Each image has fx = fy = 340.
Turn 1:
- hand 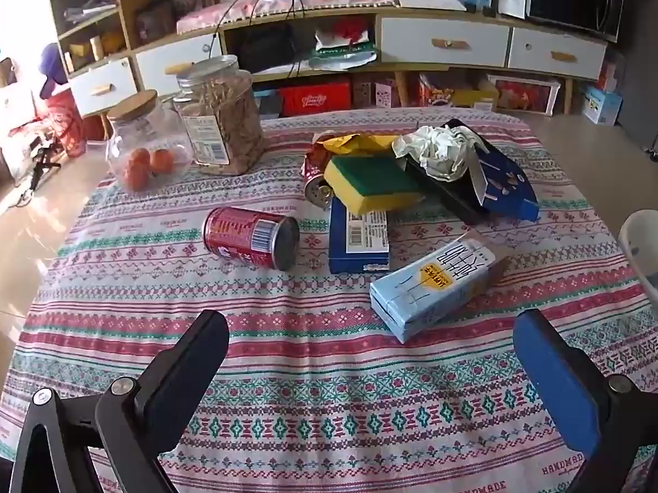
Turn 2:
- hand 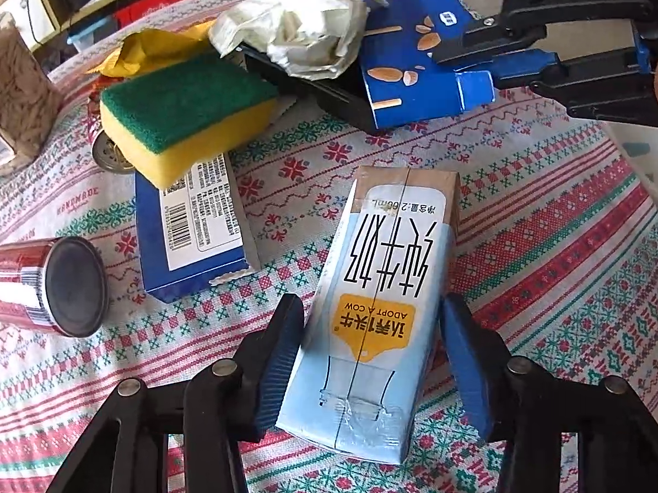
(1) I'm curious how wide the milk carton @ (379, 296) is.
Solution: About 4.5 centimeters.
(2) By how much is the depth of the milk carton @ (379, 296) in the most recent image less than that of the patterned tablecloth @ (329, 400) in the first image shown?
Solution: 12.2 centimeters.
